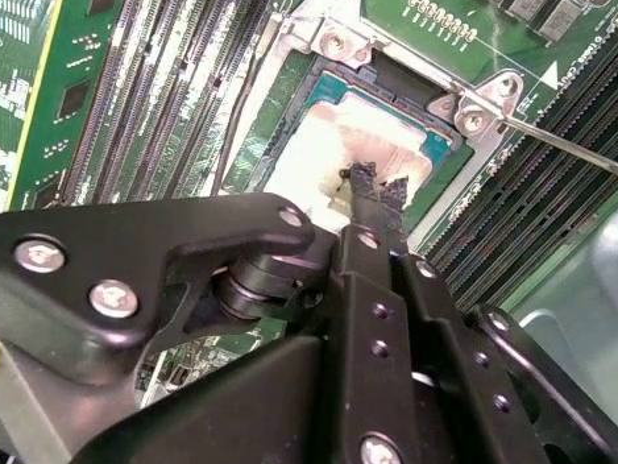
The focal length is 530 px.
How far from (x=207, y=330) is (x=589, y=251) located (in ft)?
0.472

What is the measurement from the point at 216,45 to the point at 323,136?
1.53 inches

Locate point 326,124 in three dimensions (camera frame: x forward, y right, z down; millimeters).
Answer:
(152, 5, -31)

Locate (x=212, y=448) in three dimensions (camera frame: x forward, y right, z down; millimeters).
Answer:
(60, -11, 25)

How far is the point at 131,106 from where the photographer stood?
15.6 cm

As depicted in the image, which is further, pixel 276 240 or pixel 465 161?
pixel 465 161

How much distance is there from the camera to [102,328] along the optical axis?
0.215ft

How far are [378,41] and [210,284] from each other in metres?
0.080

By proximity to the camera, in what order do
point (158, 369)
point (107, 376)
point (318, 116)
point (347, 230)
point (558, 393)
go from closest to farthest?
1. point (107, 376)
2. point (558, 393)
3. point (347, 230)
4. point (318, 116)
5. point (158, 369)

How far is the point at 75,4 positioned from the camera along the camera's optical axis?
0.116 meters

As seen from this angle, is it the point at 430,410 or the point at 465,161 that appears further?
the point at 465,161

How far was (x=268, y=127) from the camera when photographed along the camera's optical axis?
160 mm

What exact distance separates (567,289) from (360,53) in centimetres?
11.4

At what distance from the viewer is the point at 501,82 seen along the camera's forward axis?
15.2cm

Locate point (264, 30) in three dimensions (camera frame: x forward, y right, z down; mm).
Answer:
(145, -12, -55)

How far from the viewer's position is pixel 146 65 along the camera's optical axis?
0.149m

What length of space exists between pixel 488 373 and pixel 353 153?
8.5 cm

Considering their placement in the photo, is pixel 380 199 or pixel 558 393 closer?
pixel 558 393

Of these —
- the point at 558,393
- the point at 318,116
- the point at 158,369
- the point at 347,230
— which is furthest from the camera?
the point at 158,369

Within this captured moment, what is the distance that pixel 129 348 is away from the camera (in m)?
0.068

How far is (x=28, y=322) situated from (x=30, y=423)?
13 millimetres

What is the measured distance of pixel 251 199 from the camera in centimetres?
11.2

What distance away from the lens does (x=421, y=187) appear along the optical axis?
171 mm
